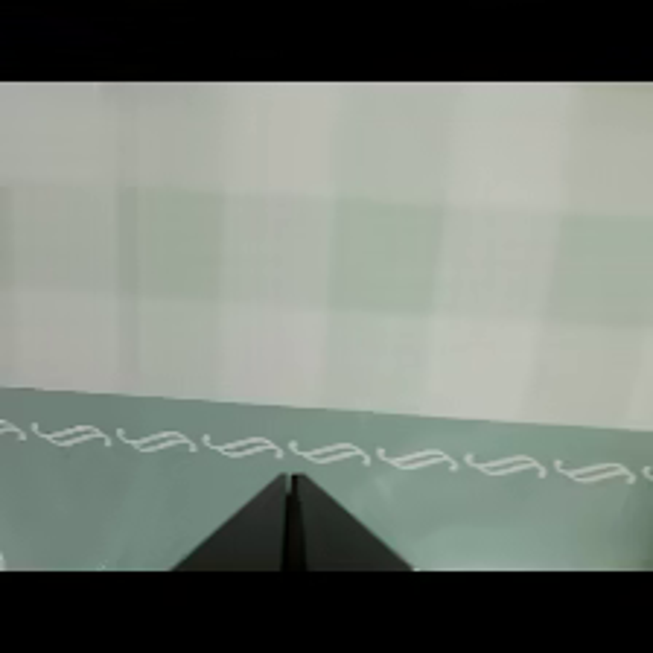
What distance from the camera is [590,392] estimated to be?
27.4cm

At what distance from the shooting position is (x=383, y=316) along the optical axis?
0.879 feet

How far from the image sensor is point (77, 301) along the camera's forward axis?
27.1 centimetres

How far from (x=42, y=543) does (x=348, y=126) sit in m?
0.224

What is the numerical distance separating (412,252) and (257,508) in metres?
0.135

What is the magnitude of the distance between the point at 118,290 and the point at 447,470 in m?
0.158

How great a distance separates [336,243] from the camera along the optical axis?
0.259m

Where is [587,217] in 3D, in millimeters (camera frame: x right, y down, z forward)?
(115, -55, 253)

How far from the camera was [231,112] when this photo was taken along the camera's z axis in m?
0.246

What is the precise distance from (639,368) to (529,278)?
2.38 inches

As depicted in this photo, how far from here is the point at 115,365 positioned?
10.97 inches

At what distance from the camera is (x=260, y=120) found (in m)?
0.247

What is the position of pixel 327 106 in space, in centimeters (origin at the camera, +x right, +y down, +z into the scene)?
(1.6, -9.4, 24.5)

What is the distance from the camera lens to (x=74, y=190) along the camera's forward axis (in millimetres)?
257

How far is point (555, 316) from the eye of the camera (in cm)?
26.5

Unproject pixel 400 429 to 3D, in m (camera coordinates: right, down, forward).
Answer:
(0.050, 0.029, 0.284)

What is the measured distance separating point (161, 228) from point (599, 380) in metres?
0.186

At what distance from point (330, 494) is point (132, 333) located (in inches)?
4.34
